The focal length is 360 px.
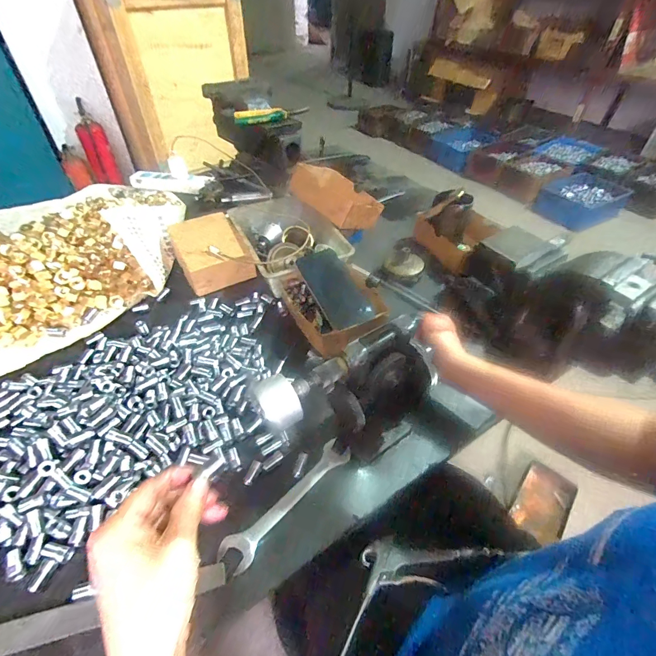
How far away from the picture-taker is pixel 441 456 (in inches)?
18.27

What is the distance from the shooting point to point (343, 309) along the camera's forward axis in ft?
1.933

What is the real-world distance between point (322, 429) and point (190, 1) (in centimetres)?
199.7

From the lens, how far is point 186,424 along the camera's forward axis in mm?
458

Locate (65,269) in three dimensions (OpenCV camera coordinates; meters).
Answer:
(-0.460, -0.102, 0.637)

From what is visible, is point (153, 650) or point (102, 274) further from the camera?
point (102, 274)

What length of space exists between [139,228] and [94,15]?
155.1 centimetres

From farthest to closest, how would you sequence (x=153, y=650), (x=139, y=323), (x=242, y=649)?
(x=242, y=649) > (x=139, y=323) > (x=153, y=650)

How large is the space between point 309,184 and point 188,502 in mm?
612

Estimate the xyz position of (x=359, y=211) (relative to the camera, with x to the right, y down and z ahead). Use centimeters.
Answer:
(6.1, -22.8, 71.2)

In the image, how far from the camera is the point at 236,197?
35.43 inches

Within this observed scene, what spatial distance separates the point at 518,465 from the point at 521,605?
0.939 meters

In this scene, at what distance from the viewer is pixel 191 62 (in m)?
1.669

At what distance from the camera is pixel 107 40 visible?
156.0cm

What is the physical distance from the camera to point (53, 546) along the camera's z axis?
373 mm

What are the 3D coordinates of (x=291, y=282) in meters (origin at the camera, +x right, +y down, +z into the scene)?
(-0.063, -0.079, 0.635)

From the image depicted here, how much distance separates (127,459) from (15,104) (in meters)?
2.091

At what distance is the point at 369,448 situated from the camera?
18.24 inches

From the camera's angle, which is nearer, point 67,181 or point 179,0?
point 179,0

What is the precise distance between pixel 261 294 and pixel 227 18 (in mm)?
1802

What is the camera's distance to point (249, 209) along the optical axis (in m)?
0.769

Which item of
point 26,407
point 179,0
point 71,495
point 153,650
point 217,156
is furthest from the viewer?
point 217,156
